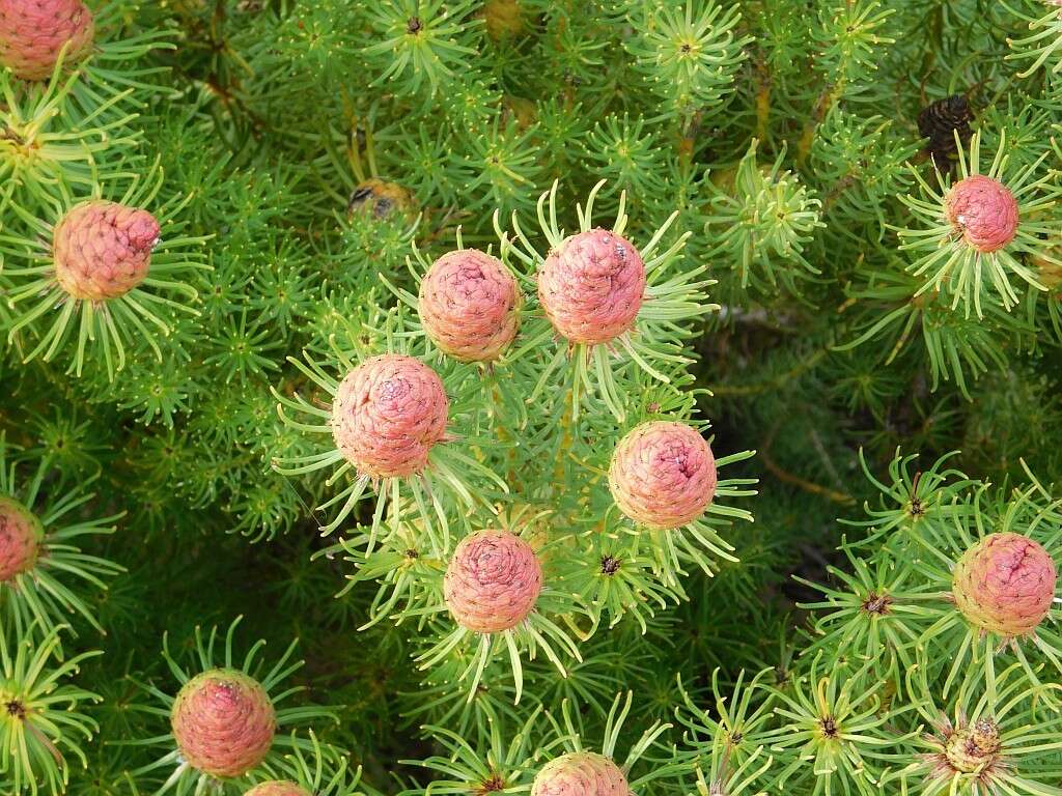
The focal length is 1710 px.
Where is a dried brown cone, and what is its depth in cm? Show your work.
Position in the image: (945, 125)
Edge pixels: (934, 158), (957, 94)
Apparent span = sqrt((957 - 934)^2 + (158 - 94)^2) = 68 px
Physical span: about 2.3 cm
Distance from the camera = focal length * physical span / apparent span = 1710 * 2.3 / 68 = 57.8 cm
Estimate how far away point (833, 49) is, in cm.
56.4
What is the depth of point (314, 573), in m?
0.675
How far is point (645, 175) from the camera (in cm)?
57.7
